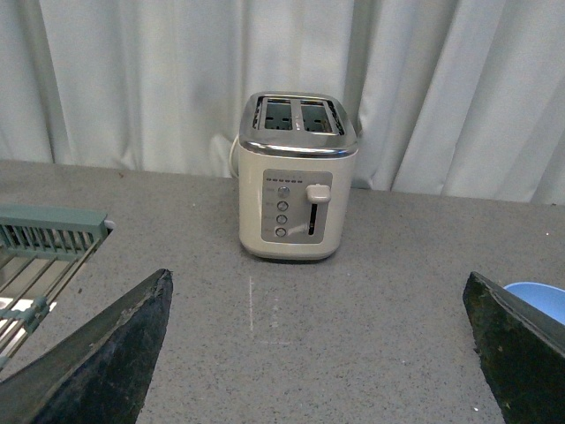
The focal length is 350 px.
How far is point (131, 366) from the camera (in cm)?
7.7
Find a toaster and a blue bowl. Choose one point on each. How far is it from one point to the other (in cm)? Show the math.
Toaster: at (297, 143), depth ≈ 41.7 cm
Blue bowl: at (546, 298), depth ≈ 42.8 cm
Gap across the image ≈ 35.8 cm
Depth gap = 42.8 − 41.7 = 1.1 cm
Total distance = √(gap across the image² + depth gap²) = √(35.8² + 1.1²) = 35.8 cm
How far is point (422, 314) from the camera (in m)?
0.449
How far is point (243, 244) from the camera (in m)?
0.510
